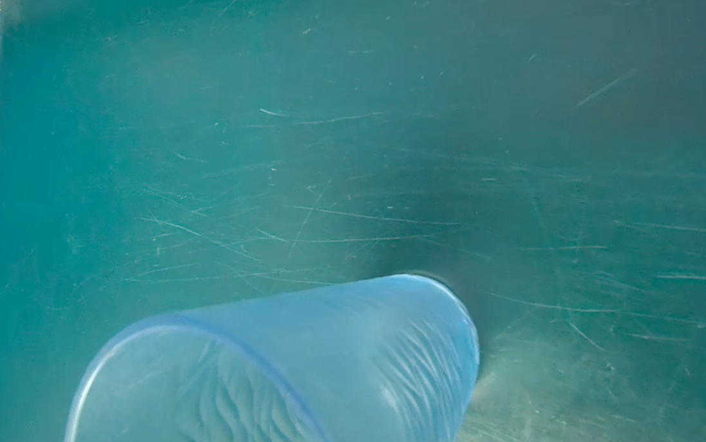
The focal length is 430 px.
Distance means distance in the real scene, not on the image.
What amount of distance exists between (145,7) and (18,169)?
8.98 inches

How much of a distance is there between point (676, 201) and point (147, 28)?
0.358 meters

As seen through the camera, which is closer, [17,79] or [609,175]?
[609,175]

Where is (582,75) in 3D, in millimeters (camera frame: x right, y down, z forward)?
(96, -57, 179)

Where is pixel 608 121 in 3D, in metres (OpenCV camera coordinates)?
(0.104, -0.038, 0.173)

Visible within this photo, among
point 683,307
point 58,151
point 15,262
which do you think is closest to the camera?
point 683,307

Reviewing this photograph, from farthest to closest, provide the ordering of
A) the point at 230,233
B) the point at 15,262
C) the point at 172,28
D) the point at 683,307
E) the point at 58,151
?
1. the point at 15,262
2. the point at 58,151
3. the point at 172,28
4. the point at 230,233
5. the point at 683,307

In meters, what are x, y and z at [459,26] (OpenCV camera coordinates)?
(0.052, -0.088, 0.209)

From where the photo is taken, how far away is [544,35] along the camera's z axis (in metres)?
0.188

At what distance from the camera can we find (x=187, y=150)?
0.311 metres

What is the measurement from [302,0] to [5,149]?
0.389 metres

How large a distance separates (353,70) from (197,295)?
6.87 inches

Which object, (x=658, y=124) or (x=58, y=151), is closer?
(x=658, y=124)

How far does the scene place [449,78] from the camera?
0.210 metres

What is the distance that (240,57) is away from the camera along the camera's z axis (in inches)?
11.30

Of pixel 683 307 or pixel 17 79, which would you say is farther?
pixel 17 79

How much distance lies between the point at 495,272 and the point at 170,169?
240 millimetres

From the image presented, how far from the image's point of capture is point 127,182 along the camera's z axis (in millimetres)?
348

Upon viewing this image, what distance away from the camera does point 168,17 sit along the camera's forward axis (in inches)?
12.94

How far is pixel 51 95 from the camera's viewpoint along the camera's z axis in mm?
418

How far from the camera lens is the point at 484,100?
7.91 inches

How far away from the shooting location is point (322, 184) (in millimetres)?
248

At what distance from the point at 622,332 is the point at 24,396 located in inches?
19.98
